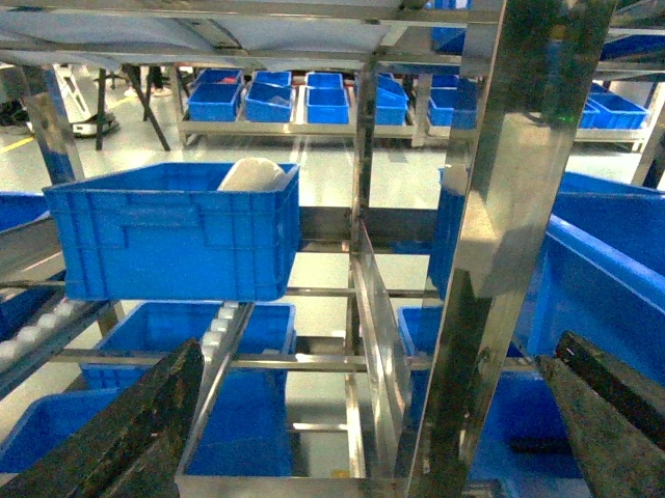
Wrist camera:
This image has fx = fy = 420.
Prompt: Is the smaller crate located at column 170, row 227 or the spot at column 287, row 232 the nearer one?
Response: The smaller crate located at column 170, row 227 is closest.

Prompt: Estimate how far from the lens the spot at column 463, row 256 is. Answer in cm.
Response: Around 19cm.

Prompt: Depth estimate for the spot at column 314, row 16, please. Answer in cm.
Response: Looks like 40cm.

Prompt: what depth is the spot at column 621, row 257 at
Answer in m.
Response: Maybe 0.32m.

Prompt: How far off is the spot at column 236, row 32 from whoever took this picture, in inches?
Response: 18in or so.

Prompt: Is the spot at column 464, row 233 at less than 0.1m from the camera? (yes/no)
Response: no

